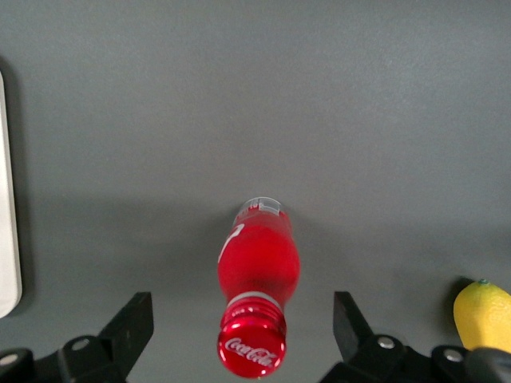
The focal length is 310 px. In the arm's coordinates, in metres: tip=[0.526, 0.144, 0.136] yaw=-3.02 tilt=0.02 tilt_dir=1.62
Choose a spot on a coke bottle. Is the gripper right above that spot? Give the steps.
Coke bottle: pixel (257, 271)
Where the gripper would land: (239, 297)
Error right in the picture ≈ 0.010 m
Error up in the picture ≈ 0.013 m
Picture right, in the arm's axes = (cos(yaw), sin(yaw)) = (cos(-3.02), sin(-3.02)) = (-0.993, -0.121)
Picture up, in the arm's axes = (-sin(yaw), cos(yaw)) = (0.121, -0.993)
Move = error right · picture right + error up · picture up = 0.010 · (-0.993, -0.121) + 0.013 · (0.121, -0.993) = (-0.008, -0.014) m
Goal = tip + move = (0.526, 0.144) + (-0.008, -0.014) = (0.518, 0.130) m
Distance to move = √((-0.008)² + (-0.014)²) = 0.016 m
Lined up (within 0.02 m)? 0.016 < 0.02, so yes
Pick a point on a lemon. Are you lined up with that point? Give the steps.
Lemon: pixel (485, 316)
Where the gripper would land: (239, 297)
Error right in the picture ≈ 0.201 m
Error up in the picture ≈ -0.073 m
Picture right, in the arm's axes = (cos(yaw), sin(yaw)) = (cos(-3.02), sin(-3.02)) = (-0.993, -0.121)
Picture up, in the arm's axes = (-sin(yaw), cos(yaw)) = (0.121, -0.993)
Move = error right · picture right + error up · picture up = 0.201 · (-0.993, -0.121) + (-0.073) · (0.121, -0.993) = (-0.208, 0.048) m
Goal = tip + move = (0.526, 0.144) + (-0.208, 0.048) = (0.318, 0.192) m
Distance to move = √((-0.208)² + 0.048²) = 0.213 m
Lined up (within 0.02 m)? 0.213 ≥ 0.02, so no
